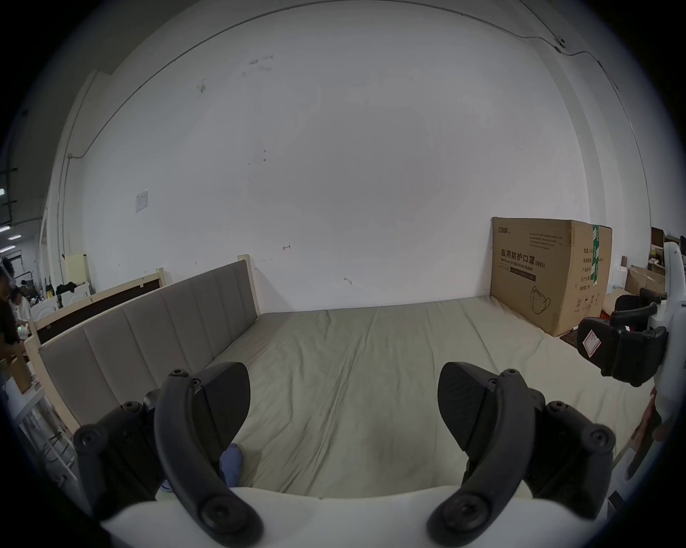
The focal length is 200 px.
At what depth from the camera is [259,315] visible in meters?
1.19

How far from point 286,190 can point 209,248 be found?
0.66 metres

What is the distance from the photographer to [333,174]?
1019 mm

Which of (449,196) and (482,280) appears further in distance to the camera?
(482,280)

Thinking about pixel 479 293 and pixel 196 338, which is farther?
pixel 479 293

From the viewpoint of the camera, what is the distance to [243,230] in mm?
1122

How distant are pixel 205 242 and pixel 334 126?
3.576ft

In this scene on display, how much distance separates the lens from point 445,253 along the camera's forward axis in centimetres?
107.7

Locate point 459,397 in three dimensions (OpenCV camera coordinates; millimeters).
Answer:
(54, 58, 74)

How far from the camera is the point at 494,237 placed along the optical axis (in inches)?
40.03

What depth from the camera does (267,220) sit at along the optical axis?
110.0cm

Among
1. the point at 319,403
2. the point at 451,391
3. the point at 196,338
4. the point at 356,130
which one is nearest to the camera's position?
the point at 451,391

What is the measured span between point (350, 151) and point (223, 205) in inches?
32.89

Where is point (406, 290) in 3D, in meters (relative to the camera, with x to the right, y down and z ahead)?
(0.368, 0.090, 1.142)

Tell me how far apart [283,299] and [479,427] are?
1.23 metres

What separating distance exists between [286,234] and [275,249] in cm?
11.2

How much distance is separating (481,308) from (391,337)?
1.869 feet

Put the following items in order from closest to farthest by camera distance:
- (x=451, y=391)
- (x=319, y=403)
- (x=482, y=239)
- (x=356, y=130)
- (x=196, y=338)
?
1. (x=451, y=391)
2. (x=319, y=403)
3. (x=196, y=338)
4. (x=356, y=130)
5. (x=482, y=239)

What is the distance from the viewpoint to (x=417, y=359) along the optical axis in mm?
641

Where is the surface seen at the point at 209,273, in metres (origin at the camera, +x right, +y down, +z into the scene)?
(-0.596, -0.009, 0.784)

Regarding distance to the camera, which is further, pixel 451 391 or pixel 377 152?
pixel 377 152

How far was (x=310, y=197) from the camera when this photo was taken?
1.06 meters

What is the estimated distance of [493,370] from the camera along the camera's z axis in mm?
491
